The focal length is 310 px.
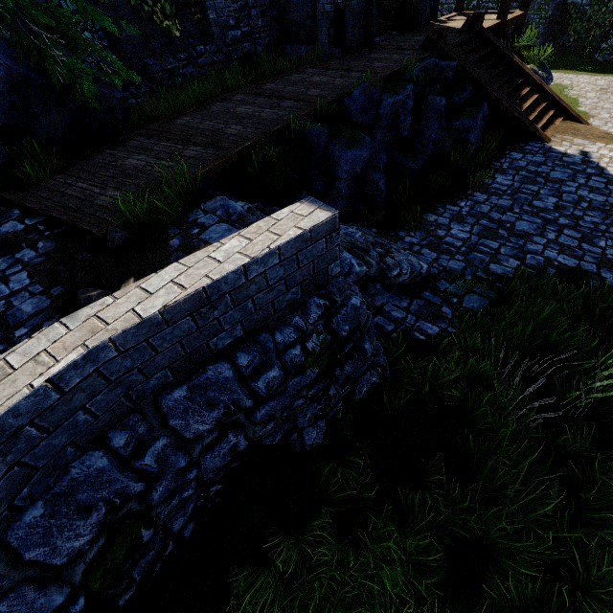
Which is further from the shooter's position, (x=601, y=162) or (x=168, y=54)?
(x=168, y=54)

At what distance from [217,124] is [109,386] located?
20.6ft

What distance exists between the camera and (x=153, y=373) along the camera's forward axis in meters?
2.46

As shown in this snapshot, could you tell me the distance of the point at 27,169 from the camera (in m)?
5.15

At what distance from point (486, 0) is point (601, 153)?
100 ft

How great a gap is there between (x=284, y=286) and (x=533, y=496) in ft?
11.9

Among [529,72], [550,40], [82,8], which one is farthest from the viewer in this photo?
[550,40]

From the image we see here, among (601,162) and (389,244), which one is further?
(601,162)

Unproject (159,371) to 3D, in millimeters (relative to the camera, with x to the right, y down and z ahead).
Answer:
(-1194, 525, 2488)

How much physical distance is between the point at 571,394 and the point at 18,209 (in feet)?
27.4

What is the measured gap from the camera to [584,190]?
738 centimetres

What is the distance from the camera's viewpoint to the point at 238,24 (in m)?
9.99

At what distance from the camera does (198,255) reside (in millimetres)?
2568

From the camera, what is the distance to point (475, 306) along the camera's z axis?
5285 millimetres

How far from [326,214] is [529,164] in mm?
8762

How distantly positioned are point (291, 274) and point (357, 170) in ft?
13.8

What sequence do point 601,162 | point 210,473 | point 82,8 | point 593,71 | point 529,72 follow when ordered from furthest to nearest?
point 593,71, point 529,72, point 601,162, point 82,8, point 210,473

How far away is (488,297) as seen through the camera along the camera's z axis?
5395mm

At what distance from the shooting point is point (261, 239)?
2.64 m

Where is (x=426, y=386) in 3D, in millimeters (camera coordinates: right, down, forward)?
(1581, 1052, 4031)

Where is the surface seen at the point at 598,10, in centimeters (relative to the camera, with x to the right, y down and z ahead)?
(2254, -2291, 2369)

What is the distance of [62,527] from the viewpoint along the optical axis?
207 cm

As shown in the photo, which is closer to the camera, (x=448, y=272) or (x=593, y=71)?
(x=448, y=272)
